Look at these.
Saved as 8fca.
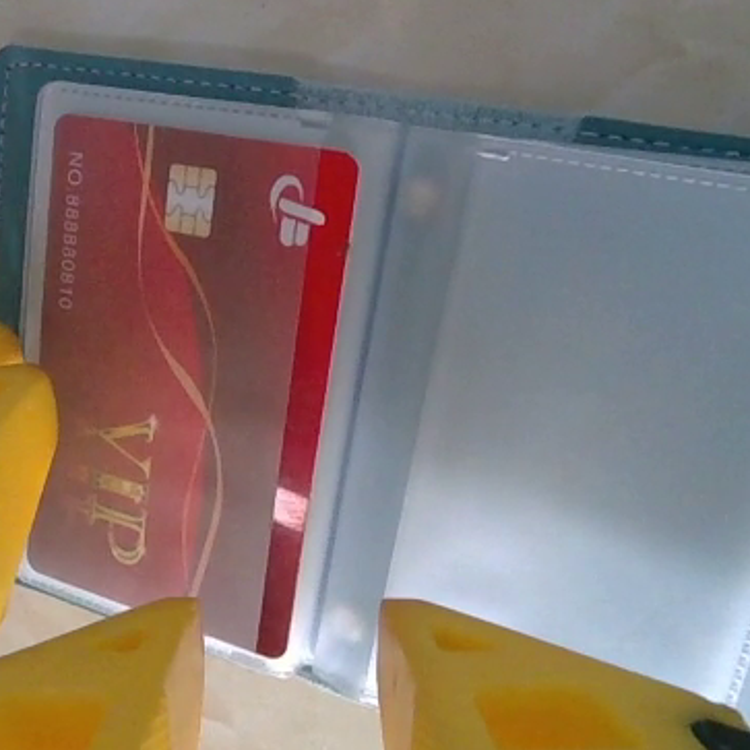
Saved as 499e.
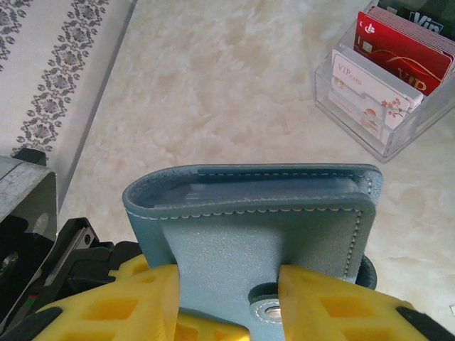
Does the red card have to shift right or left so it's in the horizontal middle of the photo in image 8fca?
right
